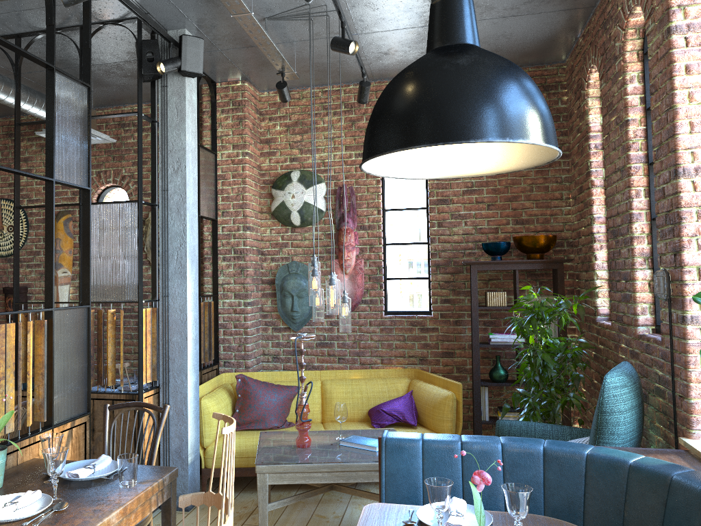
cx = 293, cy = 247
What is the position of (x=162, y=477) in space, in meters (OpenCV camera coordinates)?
(-0.55, 0.97, 2.56)

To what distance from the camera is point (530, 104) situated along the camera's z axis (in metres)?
1.45

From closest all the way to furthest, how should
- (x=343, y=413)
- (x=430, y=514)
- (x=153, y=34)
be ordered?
(x=430, y=514), (x=343, y=413), (x=153, y=34)

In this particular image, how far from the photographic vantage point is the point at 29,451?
2.88 m

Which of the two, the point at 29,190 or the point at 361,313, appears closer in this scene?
the point at 361,313

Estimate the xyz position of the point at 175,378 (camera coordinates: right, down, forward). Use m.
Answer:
(-0.80, 0.90, 4.13)

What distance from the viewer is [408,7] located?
156 inches

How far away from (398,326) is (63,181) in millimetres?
3172

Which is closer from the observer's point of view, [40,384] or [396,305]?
[40,384]

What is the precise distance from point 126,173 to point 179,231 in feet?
6.90

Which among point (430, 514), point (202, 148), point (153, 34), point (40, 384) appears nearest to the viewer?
point (430, 514)

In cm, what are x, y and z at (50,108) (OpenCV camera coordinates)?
(-126, -72, 313)

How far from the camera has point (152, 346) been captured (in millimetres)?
4162

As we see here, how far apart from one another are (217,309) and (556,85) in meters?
3.45

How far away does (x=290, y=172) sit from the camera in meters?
5.46

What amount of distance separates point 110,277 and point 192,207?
2.43 ft

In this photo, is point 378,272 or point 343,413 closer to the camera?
point 343,413

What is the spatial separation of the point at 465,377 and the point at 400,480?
8.59 ft

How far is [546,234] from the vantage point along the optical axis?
5.01m

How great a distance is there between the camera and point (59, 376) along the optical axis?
313cm

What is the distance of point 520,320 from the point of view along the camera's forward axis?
3944 mm

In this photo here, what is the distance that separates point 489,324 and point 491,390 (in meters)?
0.55

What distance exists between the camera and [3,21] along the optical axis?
4069 millimetres
